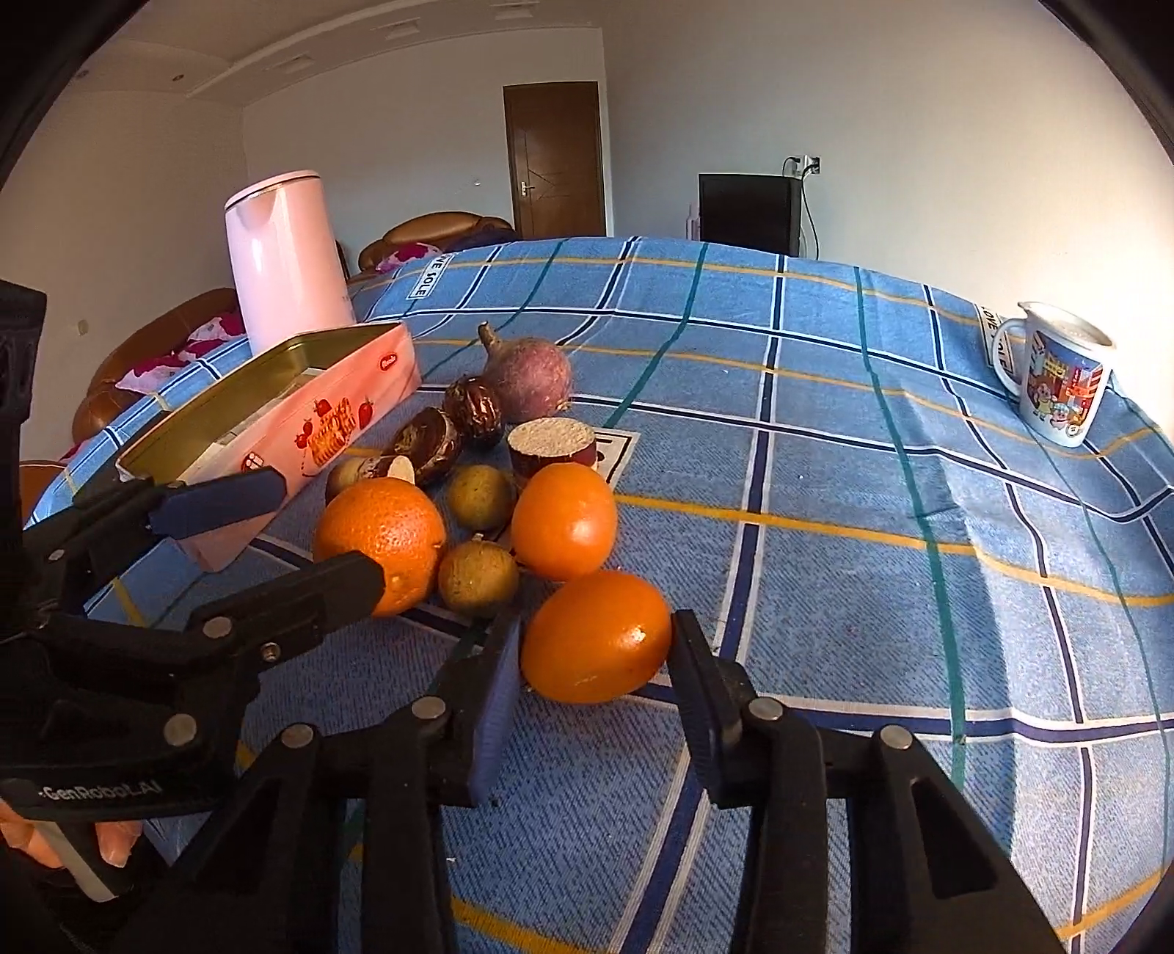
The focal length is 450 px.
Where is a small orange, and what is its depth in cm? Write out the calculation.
Position in the image: (596, 641)
Edge pixels: (525, 636), (671, 636)
Apparent size = 671 − 525 = 146 px
Real size ≈ 3.7 cm
Distance = focal length × real size / apparent size = 450 × 3.7 / 146 = 11.4 cm
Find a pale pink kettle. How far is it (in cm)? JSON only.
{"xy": [287, 269], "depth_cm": 34.6}
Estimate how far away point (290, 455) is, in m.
0.200
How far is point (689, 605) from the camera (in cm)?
14.4
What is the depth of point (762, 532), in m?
0.166
